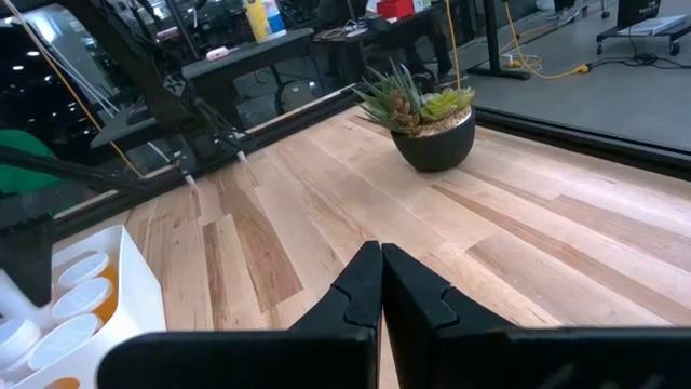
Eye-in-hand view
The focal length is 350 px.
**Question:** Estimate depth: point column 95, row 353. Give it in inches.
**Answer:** Around 9 inches.

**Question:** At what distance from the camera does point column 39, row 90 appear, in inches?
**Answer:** Around 114 inches.

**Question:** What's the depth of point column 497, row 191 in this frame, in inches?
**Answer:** Around 14 inches.

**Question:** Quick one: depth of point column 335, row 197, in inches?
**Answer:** Around 18 inches.

